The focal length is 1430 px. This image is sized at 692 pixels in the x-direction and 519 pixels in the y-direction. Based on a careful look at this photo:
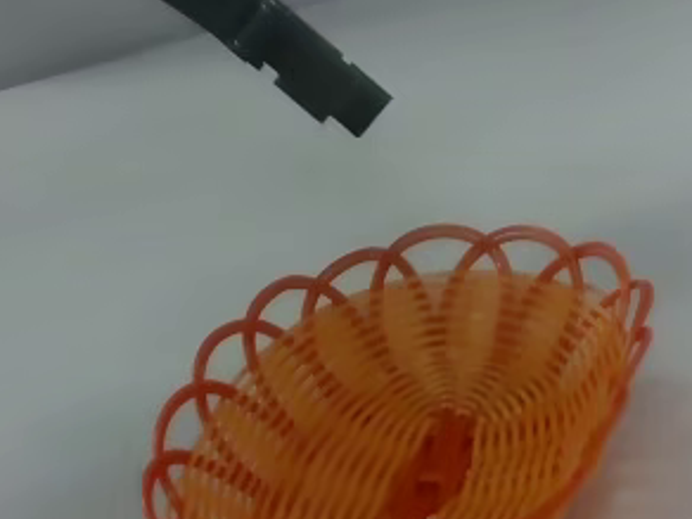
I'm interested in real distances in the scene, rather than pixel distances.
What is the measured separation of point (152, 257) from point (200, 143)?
12.2cm

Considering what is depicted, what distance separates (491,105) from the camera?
672 mm

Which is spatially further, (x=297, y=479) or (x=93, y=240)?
(x=93, y=240)

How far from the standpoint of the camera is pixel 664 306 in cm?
47.7

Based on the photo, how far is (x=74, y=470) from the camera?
44.5 cm

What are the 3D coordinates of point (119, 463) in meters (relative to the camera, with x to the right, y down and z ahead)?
(-0.071, 0.064, 0.446)

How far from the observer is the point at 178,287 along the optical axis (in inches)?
21.72

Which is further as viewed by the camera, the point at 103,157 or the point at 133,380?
the point at 103,157

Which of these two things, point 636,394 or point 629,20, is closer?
point 636,394

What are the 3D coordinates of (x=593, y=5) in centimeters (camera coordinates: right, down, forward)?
(13.2, -13.5, 78.0)

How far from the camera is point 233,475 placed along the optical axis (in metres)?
0.38

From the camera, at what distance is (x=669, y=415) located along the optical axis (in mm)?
419

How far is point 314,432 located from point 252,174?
0.26m

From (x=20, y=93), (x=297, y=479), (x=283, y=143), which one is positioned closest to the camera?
(x=297, y=479)

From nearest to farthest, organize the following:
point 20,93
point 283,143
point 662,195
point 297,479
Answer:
point 297,479, point 662,195, point 283,143, point 20,93

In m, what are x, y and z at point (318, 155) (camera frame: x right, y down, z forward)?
(-0.012, -0.047, 0.653)

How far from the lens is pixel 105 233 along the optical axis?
61.2 cm

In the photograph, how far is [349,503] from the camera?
38.6 centimetres

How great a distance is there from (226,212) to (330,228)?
5.6cm

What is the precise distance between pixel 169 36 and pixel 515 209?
35.0 centimetres

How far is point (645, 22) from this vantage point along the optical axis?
2.429 feet

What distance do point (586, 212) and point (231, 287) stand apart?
13.9cm

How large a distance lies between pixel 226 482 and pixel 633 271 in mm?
189
